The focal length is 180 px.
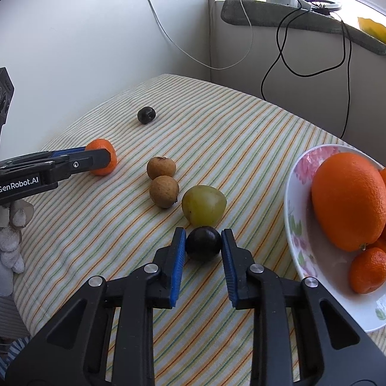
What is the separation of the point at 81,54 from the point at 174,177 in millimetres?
294

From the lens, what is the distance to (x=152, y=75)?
13.75 inches

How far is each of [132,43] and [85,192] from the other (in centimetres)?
31.7

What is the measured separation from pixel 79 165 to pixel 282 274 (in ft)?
0.592

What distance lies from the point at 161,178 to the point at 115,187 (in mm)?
57

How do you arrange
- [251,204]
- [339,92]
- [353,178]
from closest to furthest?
[353,178] → [251,204] → [339,92]

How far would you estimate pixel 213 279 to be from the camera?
0.116 meters

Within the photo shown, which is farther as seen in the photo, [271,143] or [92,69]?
[92,69]

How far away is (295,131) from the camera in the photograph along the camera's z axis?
0.654ft

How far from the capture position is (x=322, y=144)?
18.5cm

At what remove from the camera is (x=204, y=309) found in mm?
104

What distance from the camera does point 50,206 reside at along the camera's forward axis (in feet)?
0.531

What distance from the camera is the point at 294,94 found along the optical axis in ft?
1.174

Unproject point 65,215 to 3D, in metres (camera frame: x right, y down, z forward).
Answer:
(-0.133, 0.025, 0.154)

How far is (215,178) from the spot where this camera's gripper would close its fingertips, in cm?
6.1

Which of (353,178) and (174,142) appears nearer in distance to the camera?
(353,178)

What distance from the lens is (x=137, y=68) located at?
0.313 m

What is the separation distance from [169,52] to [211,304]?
0.477 meters

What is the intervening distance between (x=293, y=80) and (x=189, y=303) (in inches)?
18.95

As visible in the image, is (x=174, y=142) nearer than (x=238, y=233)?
No

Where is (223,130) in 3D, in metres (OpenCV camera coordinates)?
(0.036, -0.075, 0.206)

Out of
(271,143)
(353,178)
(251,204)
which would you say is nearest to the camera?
(353,178)

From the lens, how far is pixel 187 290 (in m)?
0.112

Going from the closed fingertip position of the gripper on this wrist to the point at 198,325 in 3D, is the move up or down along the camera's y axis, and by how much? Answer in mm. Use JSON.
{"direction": "down", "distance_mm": 55}

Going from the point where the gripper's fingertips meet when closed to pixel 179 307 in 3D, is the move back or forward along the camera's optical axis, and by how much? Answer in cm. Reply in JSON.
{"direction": "back", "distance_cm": 2.4}

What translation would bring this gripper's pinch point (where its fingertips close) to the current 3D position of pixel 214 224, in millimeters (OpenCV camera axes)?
(9, -10, 1)

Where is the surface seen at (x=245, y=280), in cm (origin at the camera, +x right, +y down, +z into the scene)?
(2.3, 3.9, 7.2)
